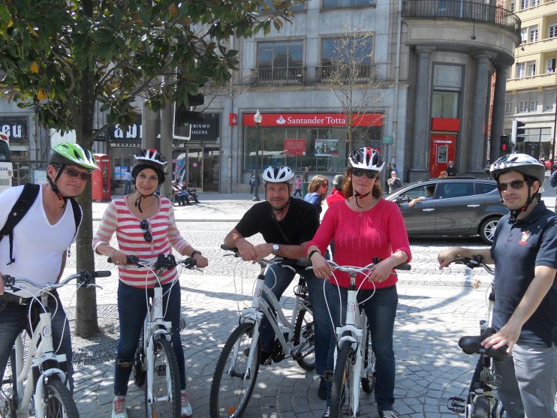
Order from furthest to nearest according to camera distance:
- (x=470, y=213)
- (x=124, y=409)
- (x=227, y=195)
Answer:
1. (x=227, y=195)
2. (x=470, y=213)
3. (x=124, y=409)

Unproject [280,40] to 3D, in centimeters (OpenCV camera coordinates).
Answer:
(10, -951, 2760)

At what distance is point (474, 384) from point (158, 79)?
5.68 m

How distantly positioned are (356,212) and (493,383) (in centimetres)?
133

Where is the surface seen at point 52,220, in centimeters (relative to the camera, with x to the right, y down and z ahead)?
(-131, 6, 281)

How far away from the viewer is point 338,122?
26996mm

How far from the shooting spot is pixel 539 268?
242cm

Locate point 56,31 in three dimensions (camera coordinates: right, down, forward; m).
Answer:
(-1.81, -1.44, 3.95)

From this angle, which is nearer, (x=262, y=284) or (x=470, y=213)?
(x=262, y=284)

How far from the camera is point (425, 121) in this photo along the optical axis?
86.8ft

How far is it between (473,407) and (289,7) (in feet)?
13.5

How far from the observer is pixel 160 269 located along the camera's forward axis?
330 cm

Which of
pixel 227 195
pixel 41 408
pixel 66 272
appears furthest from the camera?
pixel 227 195

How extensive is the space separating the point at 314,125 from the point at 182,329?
75.6ft

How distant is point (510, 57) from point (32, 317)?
31846 millimetres

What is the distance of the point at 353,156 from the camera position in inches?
135

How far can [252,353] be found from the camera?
3.56 m

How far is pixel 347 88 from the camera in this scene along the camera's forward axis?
25982 mm

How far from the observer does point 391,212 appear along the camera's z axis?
11.0ft

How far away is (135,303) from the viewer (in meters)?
3.45

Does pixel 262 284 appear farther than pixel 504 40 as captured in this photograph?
No

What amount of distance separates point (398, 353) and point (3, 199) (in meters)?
3.84

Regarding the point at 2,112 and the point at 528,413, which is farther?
the point at 2,112
